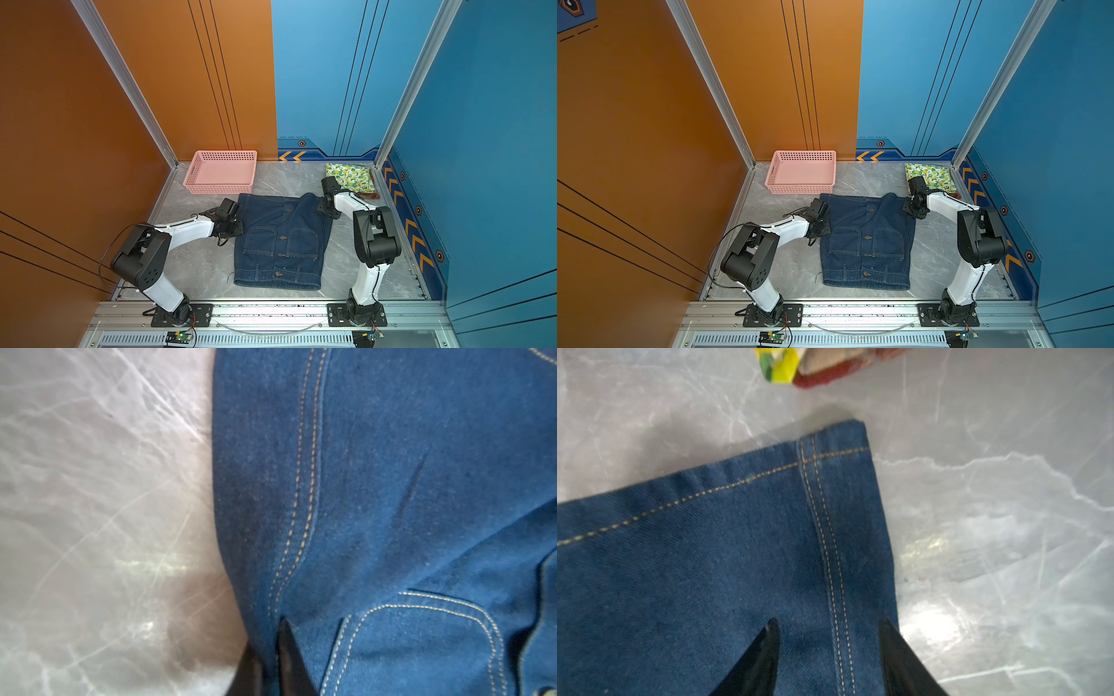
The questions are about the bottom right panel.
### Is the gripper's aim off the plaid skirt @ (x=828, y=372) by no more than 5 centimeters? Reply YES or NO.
NO

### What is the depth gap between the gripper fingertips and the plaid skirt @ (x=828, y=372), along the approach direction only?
It's 6.1 centimeters.

